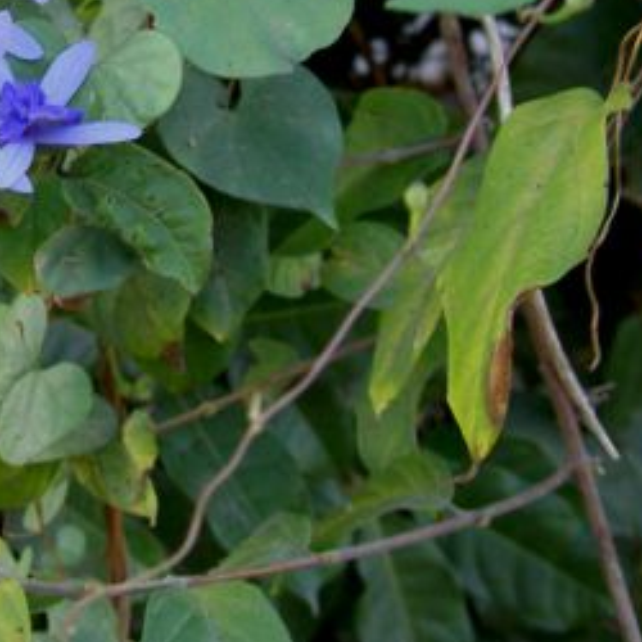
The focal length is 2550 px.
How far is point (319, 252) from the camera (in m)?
0.662
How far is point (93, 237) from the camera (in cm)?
56.3
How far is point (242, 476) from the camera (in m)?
0.718
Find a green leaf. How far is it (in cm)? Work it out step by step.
Location: (520, 245)
Edges: (468, 448), (576, 88)
Apparent size = sqrt((576 - 468)**2 + (448 - 88)**2) = 376 px
Actual size ~ 7.6 cm
Distance from the camera = focal length * actual size / apparent size = 2550 * 7.6 / 376 = 51.5 cm
